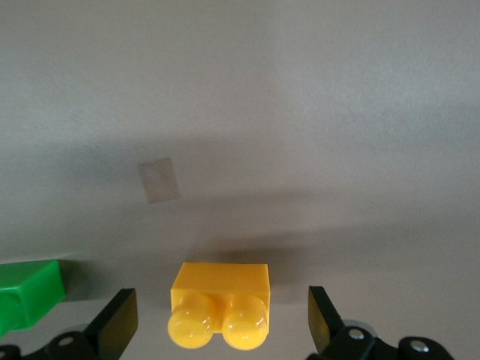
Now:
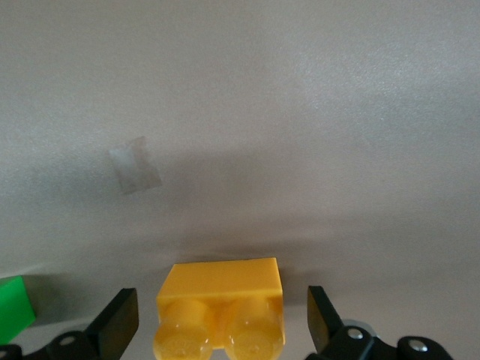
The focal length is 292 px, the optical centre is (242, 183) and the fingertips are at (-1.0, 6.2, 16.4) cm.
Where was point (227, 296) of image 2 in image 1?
[226, 293]
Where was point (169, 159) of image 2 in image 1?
[188, 177]
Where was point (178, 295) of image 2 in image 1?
[187, 288]
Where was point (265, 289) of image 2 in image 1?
[257, 290]
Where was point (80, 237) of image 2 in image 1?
[108, 233]
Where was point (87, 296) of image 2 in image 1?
[110, 281]
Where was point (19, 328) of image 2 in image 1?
[53, 303]
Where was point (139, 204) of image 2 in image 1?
[160, 211]
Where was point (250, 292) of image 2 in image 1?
[244, 292]
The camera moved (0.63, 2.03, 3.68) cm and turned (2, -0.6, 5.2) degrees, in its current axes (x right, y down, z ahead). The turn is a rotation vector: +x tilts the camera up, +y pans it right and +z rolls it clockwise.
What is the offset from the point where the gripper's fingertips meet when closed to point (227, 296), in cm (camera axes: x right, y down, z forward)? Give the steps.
Same point in image 1: (226, 293)
Lens distortion: small, but there's too little parallax to triangulate reliably
Depth ≈ 14.4 cm
Right of the camera = (x - centre x) · depth / focal length = (227 - 242) · 14.4 / 292 = -0.7 cm
Down from the camera = (y - centre y) · depth / focal length = (296 - 183) · 14.4 / 292 = 5.6 cm
From the fingertips = (right, down, depth) - fingertips = (-0.7, 5.6, 14.4) - (-1.0, 6.2, 16.4) = (0.3, -0.6, -2.0) cm
Would the fingertips close on that exact spot? yes
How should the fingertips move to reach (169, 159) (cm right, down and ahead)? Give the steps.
Same point in image 1: (188, 177)
Lens distortion: small
Without the rotation = (188, 177) rotated by (-2, 0.6, -5.2) degrees = (191, 192)
Shift in y = 192 - 159 = 33 px
Pixels from centre = 192 - 183 = 9 px
Depth = (focal length · move down - pixels from centre · move ahead) / shift = (292 · 2.03 - 9 · 3.68) / 33 = (592.76 - 33.12) / 33 = 559.64 / 33 = 17.0 cm
Right of the camera = (x - centre x) · depth / focal length = (169 - 242) · 17.0 / 292 = -4.2 cm
Down from the camera = (y - centre y) · depth / focal length = (159 - 183) · 17.0 / 292 = -1.4 cm
From the fingertips = (right, down, depth) - fingertips = (-4.2, -1.4, 17.0) - (-1.0, 6.2, 16.4) = (-3.2, -7.6, 0.6) cm
Would the fingertips close on that exact spot? no
